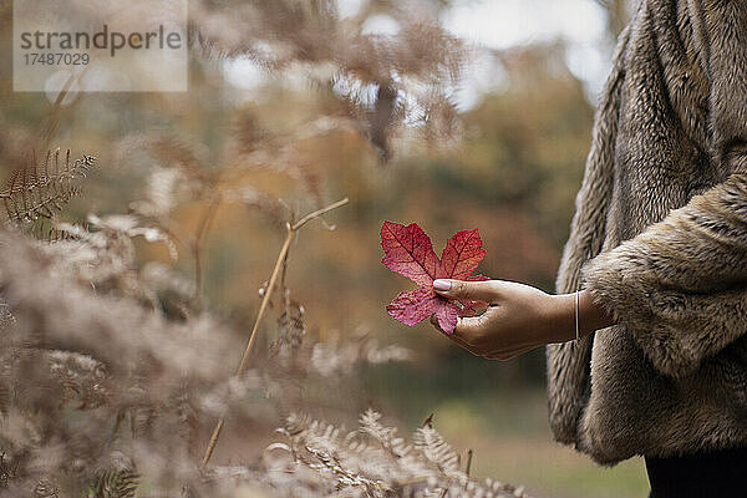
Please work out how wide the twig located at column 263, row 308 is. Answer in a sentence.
The breadth of the twig located at column 263, row 308 is about 7 millimeters.
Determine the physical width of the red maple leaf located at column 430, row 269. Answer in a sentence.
The red maple leaf located at column 430, row 269 is approximately 106 millimeters in width.
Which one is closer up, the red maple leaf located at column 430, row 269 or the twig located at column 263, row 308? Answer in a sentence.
Depth-wise, of the red maple leaf located at column 430, row 269 and the twig located at column 263, row 308, the nearer is the red maple leaf.
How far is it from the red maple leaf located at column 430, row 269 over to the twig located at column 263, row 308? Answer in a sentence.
A string stretched from the red maple leaf located at column 430, row 269 to the twig located at column 263, row 308 would measure 352 millimeters.
